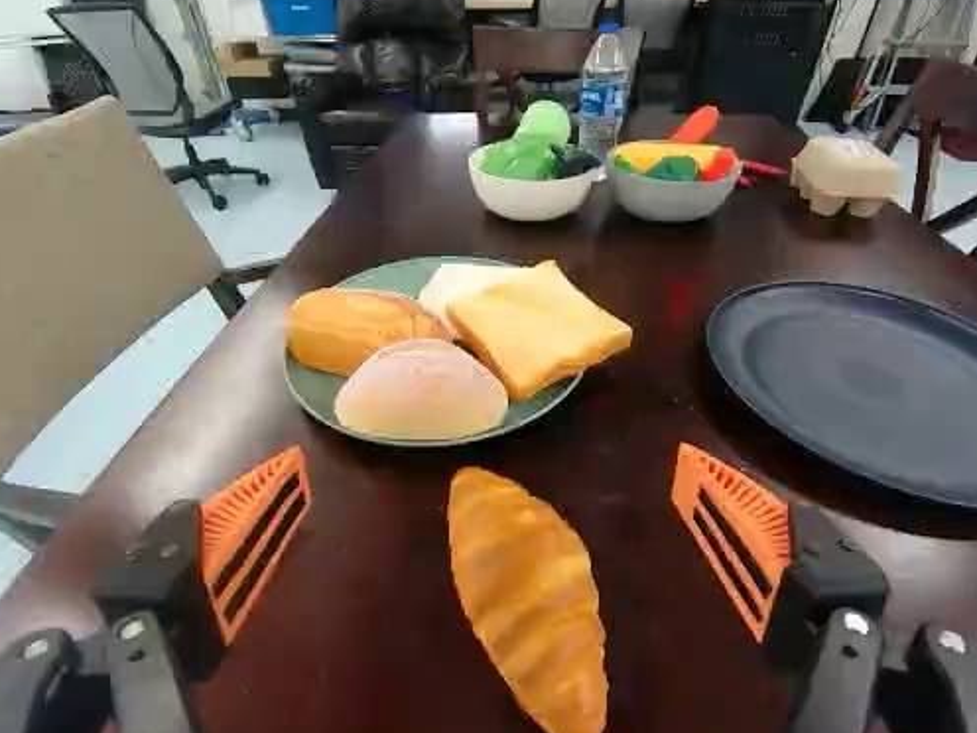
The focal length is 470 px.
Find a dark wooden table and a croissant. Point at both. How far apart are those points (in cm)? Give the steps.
Dark wooden table: at (337, 672), depth ~ 22.2 cm
Croissant: at (530, 613), depth ~ 20.6 cm
Difference across the image ~ 9.8 cm
Depth difference = 22.2 - 20.6 = 1.6 cm
Total distance = sqrt(difference across the image**2 + depth difference**2) = sqrt(9.8**2 + 1.6**2) = 9.9 cm
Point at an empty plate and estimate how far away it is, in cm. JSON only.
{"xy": [897, 391], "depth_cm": 36.4}
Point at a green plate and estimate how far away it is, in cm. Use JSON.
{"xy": [398, 278], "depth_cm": 48.3}
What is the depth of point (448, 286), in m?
0.442
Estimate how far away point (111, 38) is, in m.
1.942
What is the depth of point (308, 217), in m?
2.478
